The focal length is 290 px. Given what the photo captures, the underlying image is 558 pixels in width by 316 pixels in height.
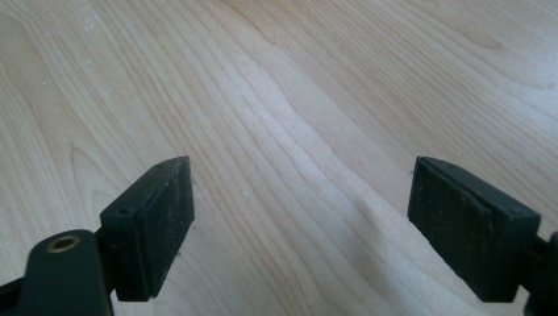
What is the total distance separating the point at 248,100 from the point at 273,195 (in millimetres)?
56

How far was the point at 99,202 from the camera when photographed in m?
0.15

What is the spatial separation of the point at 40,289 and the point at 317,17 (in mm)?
179

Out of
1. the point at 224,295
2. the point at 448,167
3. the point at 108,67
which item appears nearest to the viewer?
the point at 448,167

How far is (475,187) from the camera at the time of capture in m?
0.07

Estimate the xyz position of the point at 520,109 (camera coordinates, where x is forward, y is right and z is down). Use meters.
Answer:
(0.148, 0.126, -0.025)

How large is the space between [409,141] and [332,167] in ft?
0.14

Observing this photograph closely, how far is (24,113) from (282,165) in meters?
0.16

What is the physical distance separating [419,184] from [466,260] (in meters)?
0.03

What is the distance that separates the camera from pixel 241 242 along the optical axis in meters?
0.14

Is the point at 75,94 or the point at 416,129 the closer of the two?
the point at 416,129

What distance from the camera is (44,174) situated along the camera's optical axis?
6.13 inches

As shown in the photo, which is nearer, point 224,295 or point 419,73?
point 224,295

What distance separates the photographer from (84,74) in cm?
17.5

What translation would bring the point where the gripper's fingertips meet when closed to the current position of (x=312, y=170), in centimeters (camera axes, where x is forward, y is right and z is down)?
(3.4, 0.8, 0.0)

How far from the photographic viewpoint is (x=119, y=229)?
6.4cm

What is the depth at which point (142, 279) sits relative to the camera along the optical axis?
0.222ft

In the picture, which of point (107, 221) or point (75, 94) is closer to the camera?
point (107, 221)

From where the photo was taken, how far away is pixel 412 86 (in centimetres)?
15.7

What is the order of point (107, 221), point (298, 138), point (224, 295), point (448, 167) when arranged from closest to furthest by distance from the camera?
point (107, 221), point (448, 167), point (224, 295), point (298, 138)

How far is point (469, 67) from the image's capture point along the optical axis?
0.16 meters

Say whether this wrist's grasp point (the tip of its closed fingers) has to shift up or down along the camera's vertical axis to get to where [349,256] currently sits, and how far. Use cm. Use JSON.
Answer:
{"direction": "down", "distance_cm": 3.9}

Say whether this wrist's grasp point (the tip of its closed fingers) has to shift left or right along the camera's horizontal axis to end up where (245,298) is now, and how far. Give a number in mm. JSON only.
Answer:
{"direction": "left", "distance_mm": 24}

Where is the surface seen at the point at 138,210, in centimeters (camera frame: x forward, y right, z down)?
(6.7, -3.3, 1.2)

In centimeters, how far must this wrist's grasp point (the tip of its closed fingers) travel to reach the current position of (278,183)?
3.4

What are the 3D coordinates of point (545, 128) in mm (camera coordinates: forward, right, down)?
(144, 135, -15)

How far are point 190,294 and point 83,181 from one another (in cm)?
8.4
